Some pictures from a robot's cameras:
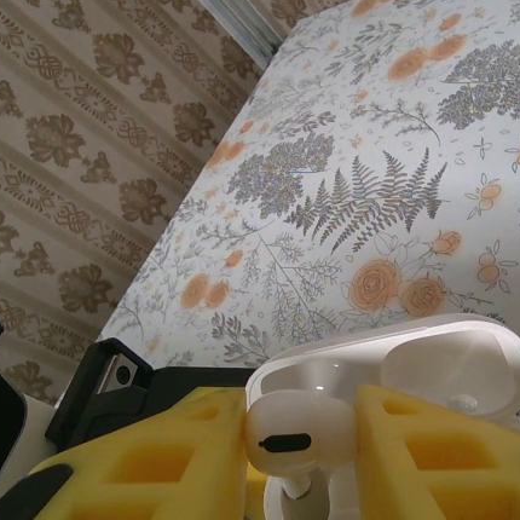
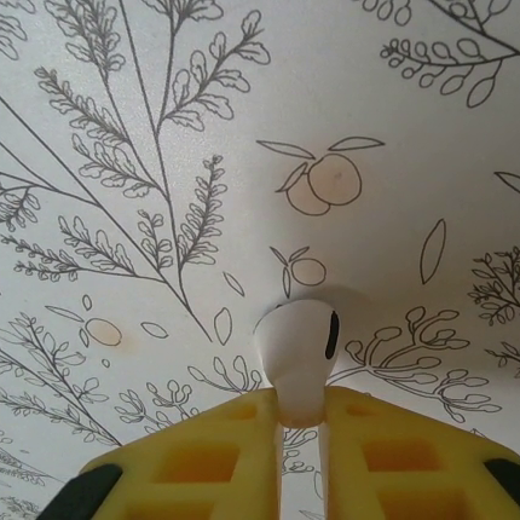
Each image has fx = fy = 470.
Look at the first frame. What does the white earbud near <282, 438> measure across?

19 mm

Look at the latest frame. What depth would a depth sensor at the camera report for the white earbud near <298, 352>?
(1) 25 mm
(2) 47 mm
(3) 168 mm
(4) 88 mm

(4) 88 mm

